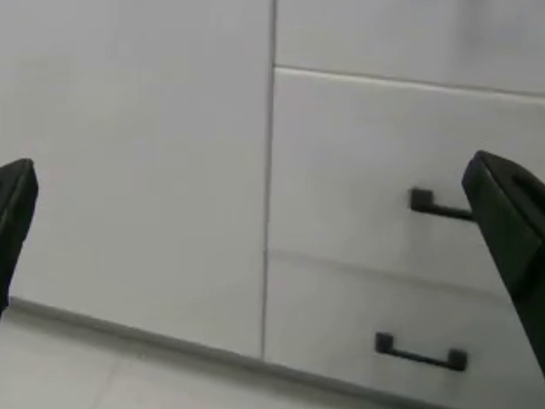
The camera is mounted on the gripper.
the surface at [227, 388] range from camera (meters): 0.803
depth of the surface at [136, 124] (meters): 0.560
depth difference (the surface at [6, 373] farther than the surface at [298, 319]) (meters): 0.121
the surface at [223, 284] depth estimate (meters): 0.668
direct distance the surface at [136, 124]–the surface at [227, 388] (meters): 0.425
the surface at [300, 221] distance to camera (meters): 0.589
